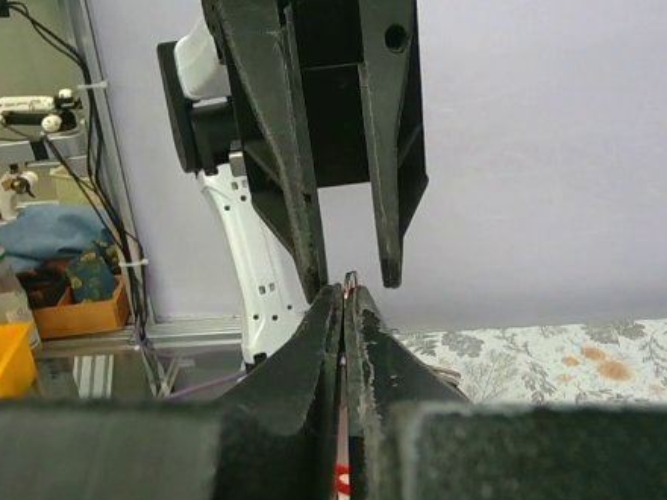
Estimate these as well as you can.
**Which is at less depth: the spot at 655,415 or the spot at 658,228?**
The spot at 655,415

**Could you estimate how far the spot at 390,141 is from the camera? Don't use digits.**
One hundred eighty-six millimetres

**What's the range from the camera to the spot at 390,197? Don't use digits.**
One hundred eighty-one millimetres

**the depth at the spot at 61,185? Don't use digits.**
One thousand three hundred nine millimetres

**What's the z-distance of the spot at 514,223 from the camera? Don't use digits.**
Eight hundred sixty-seven millimetres

